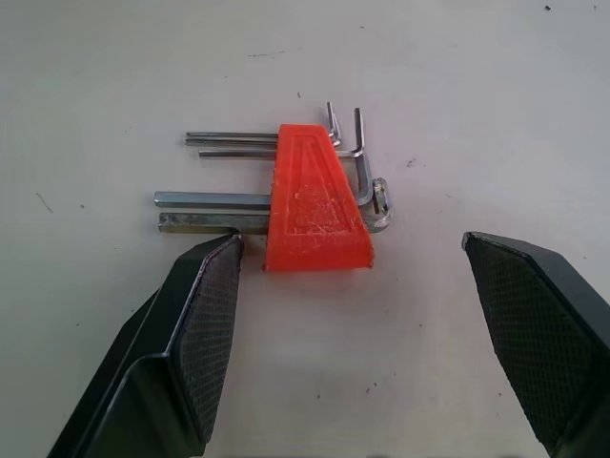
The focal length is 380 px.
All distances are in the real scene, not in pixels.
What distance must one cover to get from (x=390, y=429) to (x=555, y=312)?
49mm

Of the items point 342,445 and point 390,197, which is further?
point 390,197

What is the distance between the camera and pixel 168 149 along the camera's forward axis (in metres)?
0.119

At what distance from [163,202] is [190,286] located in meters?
0.048

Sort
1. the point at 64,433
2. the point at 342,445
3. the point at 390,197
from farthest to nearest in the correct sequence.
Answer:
the point at 390,197 > the point at 342,445 > the point at 64,433

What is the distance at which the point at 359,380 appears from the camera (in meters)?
0.095

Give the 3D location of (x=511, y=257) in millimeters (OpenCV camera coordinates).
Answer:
(43, 6, 77)

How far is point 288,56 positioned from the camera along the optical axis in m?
0.141

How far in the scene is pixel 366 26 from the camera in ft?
0.505

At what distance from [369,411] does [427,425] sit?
0.047 ft

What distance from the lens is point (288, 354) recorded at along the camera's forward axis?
96mm

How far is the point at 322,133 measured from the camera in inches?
4.52

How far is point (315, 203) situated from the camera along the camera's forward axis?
103 mm

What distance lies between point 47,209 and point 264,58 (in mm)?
89

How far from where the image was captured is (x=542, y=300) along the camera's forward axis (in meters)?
0.067

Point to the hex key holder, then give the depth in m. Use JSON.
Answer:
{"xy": [314, 200], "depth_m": 0.103}

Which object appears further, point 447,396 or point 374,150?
point 374,150

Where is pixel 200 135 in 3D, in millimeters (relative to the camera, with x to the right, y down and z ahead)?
(-32, -30, 119)
